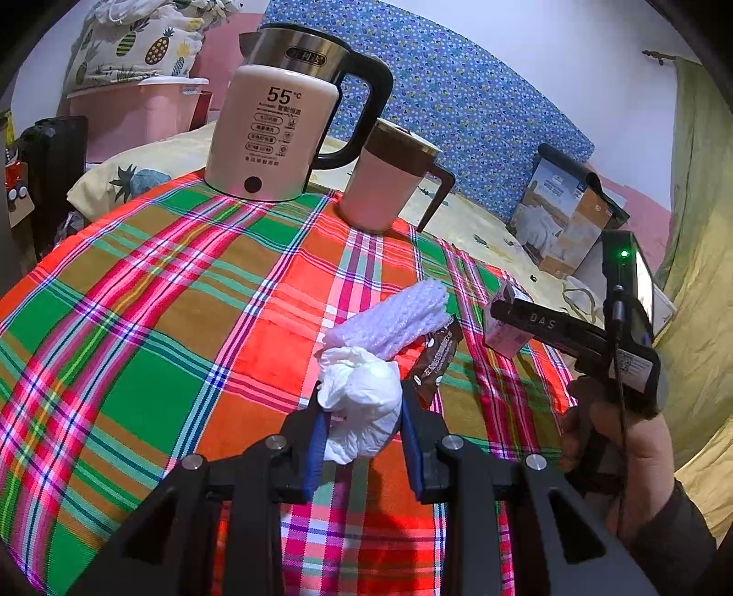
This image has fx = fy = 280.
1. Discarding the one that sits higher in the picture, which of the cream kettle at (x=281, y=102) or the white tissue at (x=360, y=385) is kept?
The white tissue.
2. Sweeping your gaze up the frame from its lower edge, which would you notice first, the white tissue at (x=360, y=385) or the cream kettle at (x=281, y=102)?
The white tissue.
